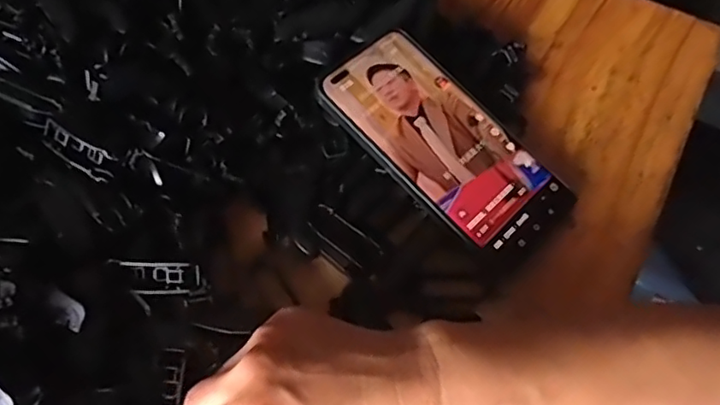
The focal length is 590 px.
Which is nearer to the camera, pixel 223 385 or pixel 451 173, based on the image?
pixel 223 385

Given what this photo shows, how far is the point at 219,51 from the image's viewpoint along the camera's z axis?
1.232ft

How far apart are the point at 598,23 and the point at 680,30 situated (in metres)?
0.063

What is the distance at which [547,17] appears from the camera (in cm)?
46.9

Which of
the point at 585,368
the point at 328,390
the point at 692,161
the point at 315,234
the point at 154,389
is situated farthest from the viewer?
the point at 692,161

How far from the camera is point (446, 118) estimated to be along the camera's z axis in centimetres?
37.0

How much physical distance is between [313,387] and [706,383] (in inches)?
7.33

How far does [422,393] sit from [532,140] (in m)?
0.211

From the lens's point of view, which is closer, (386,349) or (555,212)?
(386,349)

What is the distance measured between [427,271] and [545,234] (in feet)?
0.243

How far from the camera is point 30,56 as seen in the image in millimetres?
353

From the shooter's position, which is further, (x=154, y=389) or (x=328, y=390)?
(x=154, y=389)

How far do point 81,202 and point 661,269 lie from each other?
0.531 meters

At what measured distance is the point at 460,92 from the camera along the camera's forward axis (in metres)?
0.380

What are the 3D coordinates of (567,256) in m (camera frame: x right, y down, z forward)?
(0.121, 0.032, 0.348)

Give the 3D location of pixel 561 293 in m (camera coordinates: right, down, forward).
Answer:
(0.110, 0.050, 0.325)

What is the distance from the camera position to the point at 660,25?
1.513 ft

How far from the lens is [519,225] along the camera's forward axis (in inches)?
13.87

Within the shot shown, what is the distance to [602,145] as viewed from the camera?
40.4 centimetres

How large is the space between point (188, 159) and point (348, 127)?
0.098m

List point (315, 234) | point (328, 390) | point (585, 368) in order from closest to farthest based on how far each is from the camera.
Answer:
point (328, 390), point (585, 368), point (315, 234)

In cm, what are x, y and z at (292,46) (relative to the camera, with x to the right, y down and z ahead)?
(-4.5, -10.3, 39.0)

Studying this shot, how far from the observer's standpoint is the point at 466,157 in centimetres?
36.3
